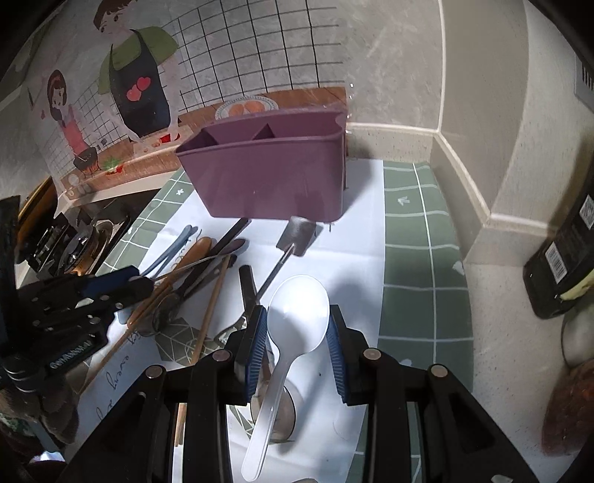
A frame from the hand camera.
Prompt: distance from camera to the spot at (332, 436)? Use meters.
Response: 0.121 m

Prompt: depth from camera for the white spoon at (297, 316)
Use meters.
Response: 0.114 m

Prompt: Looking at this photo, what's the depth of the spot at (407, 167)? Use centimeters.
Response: 29.1 cm

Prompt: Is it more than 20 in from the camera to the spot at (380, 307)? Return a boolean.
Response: false

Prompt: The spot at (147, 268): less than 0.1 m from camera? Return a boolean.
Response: false

